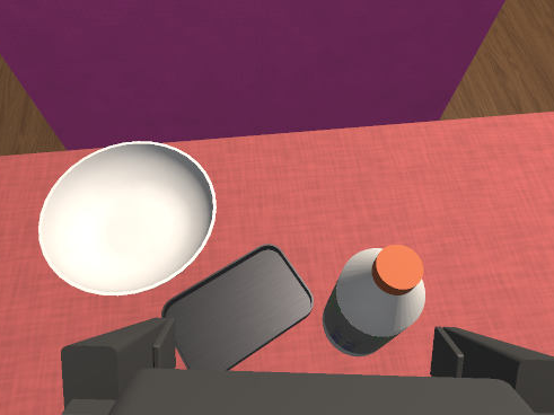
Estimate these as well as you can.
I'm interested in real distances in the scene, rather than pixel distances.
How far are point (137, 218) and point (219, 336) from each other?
6 in.
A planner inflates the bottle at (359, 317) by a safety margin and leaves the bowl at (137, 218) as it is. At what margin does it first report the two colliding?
5 in.
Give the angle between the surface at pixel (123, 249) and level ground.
0 deg.
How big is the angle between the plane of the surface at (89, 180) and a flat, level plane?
50 deg.
